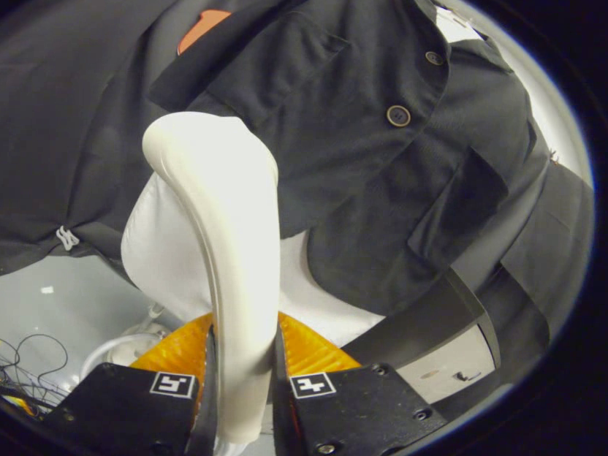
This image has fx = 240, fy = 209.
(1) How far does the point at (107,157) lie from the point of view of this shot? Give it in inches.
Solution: 25.7 inches
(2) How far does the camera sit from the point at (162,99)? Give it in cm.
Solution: 18.9 centimetres
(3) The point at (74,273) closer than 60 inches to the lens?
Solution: yes
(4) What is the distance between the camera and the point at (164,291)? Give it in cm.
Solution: 24.4 centimetres
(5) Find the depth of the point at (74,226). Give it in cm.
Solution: 78.6 centimetres
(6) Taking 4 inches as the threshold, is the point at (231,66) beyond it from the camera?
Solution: yes
